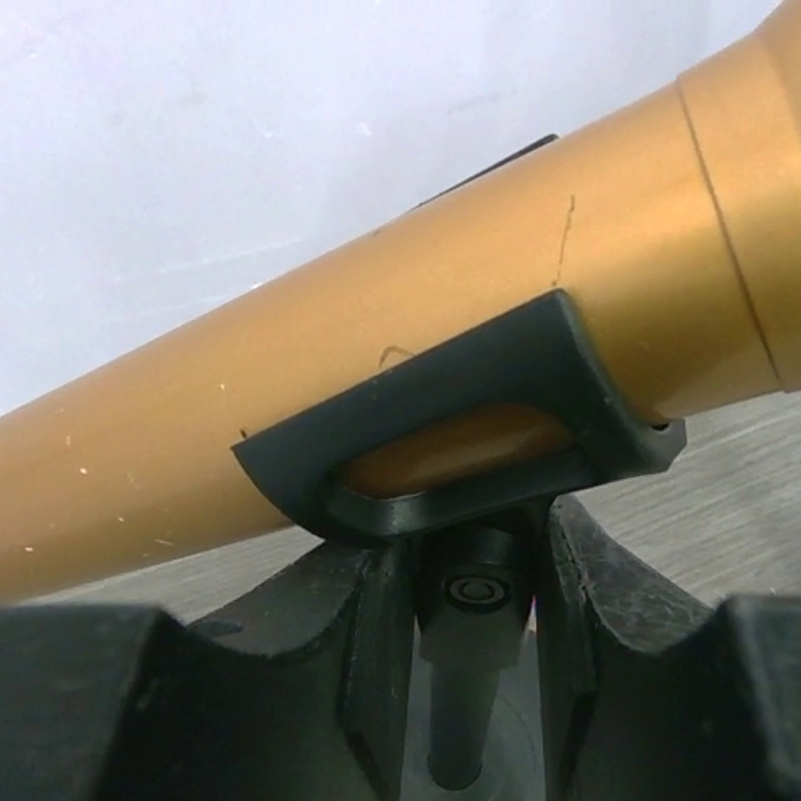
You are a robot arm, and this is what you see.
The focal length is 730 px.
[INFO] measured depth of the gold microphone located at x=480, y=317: 3 inches
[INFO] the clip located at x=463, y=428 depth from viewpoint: 3 inches
